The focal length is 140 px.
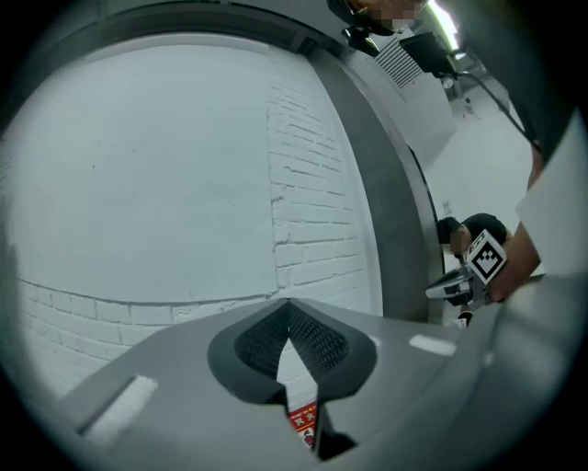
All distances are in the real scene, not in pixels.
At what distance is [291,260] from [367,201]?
1.629ft

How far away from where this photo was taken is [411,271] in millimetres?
470

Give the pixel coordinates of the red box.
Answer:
(302, 420)

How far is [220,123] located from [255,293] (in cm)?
55.0

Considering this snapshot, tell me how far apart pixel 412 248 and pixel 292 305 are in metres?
0.613

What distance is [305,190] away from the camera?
487 mm

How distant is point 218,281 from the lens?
297mm

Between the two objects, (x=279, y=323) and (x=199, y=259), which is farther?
(x=199, y=259)

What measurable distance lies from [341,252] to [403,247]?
0.286 metres

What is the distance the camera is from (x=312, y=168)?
1.728ft

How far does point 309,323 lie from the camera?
0.266 ft

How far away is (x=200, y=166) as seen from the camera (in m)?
0.317

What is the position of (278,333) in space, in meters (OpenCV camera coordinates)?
(-0.011, 0.074, 0.092)

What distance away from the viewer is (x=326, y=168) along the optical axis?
565mm

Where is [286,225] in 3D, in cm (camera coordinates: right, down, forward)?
(-2.3, -2.9, 42.2)

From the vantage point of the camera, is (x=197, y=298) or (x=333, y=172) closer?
(x=197, y=298)

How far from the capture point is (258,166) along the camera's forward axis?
0.410m

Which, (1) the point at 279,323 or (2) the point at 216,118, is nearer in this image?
(1) the point at 279,323
